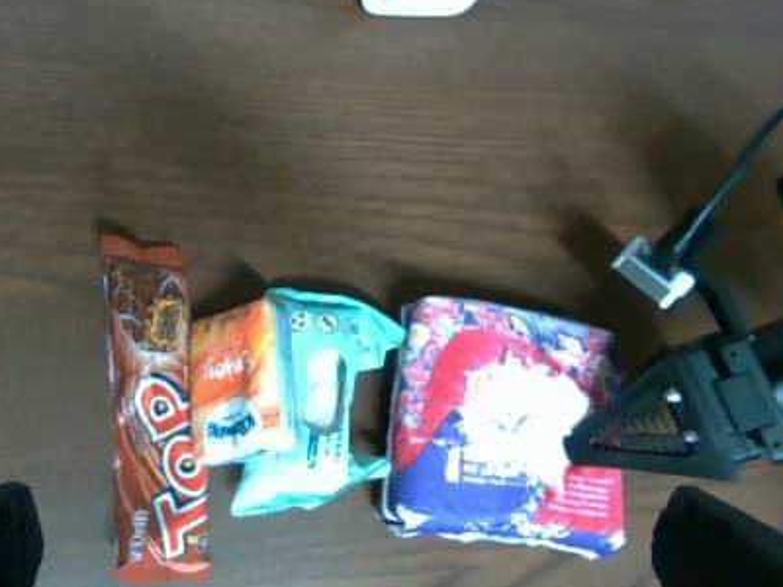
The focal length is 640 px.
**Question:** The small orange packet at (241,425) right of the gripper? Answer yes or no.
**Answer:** no

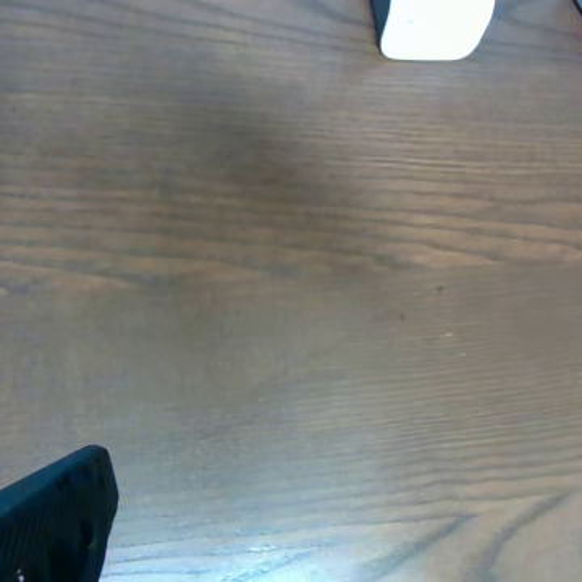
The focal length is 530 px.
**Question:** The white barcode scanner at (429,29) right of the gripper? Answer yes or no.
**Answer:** yes

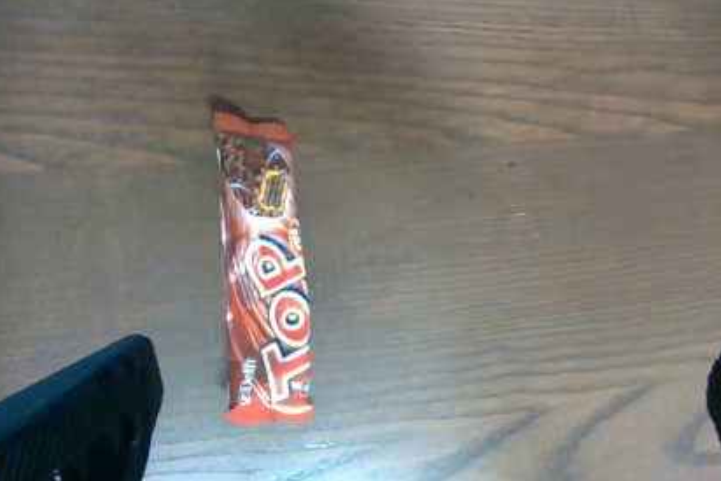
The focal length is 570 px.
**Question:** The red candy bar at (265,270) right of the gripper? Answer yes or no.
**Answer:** no

